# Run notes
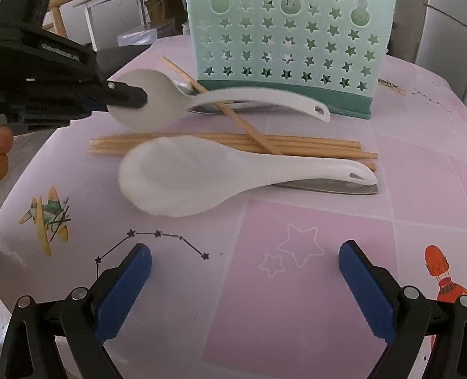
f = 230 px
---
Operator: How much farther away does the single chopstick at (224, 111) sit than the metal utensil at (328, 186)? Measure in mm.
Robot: 41 mm
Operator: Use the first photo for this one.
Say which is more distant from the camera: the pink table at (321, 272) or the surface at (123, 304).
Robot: the pink table at (321, 272)
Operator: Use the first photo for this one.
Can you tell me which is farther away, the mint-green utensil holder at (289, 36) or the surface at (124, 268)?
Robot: the mint-green utensil holder at (289, 36)
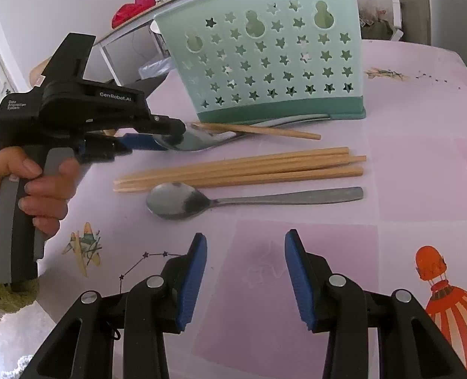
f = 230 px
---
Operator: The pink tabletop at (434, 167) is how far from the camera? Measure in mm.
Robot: 131 mm
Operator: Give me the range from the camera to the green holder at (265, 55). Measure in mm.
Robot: 177 mm
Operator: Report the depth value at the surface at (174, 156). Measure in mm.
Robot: 241 mm
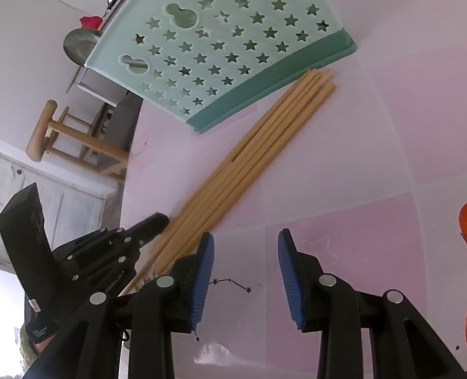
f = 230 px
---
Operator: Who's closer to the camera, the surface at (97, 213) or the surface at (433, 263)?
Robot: the surface at (433, 263)
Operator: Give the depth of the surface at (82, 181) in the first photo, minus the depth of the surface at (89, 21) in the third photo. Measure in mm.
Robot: -645 mm
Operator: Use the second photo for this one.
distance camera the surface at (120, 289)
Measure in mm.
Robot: 146 mm
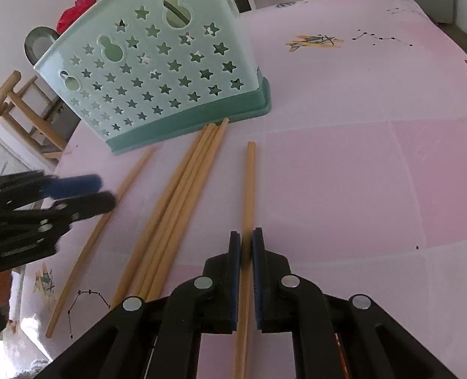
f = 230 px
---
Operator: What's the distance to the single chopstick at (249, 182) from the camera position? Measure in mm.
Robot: 151 mm
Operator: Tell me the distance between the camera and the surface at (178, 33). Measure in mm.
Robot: 124 mm
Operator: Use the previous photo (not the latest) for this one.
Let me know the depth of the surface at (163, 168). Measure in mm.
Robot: 273 mm
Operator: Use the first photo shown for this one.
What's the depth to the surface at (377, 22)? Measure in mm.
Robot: 123 mm
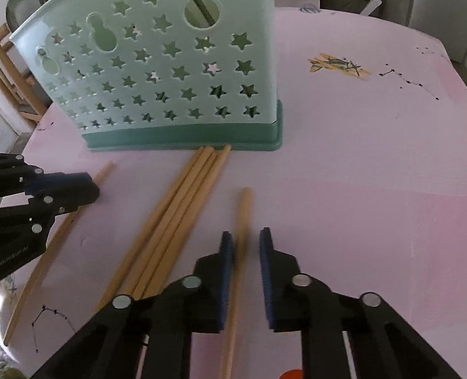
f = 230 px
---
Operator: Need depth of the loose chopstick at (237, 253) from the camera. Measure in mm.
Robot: 127 mm
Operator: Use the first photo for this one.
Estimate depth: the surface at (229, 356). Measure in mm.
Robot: 84 mm
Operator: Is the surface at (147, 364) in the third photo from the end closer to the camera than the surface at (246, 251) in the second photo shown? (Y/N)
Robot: Y
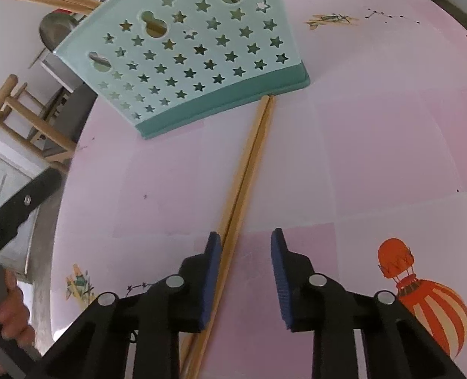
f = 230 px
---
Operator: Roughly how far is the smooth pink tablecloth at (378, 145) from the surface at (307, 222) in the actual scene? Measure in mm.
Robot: 75 mm
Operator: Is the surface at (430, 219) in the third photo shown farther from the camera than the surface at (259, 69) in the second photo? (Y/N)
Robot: N
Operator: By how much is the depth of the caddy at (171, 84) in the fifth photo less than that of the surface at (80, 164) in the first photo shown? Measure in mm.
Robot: 49 mm
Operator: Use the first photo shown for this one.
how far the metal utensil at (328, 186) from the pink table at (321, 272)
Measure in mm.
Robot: 60 mm
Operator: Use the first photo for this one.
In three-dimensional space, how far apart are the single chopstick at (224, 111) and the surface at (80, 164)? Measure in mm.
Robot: 137 mm
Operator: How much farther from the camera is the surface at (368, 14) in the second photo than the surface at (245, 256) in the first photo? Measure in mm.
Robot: 1088 mm
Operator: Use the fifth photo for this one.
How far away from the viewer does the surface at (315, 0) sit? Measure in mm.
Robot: 1059 mm
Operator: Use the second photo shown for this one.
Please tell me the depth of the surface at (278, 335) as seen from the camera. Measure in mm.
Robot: 101 mm
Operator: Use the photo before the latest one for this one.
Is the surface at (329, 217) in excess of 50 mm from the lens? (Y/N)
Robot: Y
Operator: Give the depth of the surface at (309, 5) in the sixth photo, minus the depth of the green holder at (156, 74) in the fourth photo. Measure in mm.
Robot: 96 mm
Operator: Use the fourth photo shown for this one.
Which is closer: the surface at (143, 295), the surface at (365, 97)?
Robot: the surface at (143, 295)
